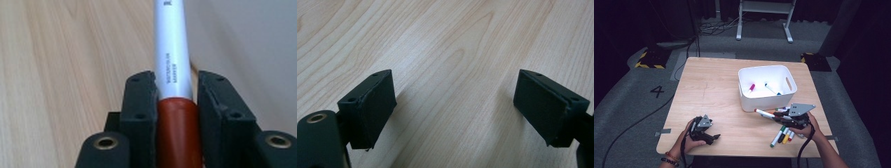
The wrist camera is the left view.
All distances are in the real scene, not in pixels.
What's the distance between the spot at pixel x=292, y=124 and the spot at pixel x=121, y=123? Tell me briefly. Around 13.8 cm, point to point.
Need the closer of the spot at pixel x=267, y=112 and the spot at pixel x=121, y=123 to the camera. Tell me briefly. The spot at pixel x=121, y=123 is in front.
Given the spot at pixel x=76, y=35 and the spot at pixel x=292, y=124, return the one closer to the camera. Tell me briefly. the spot at pixel x=292, y=124
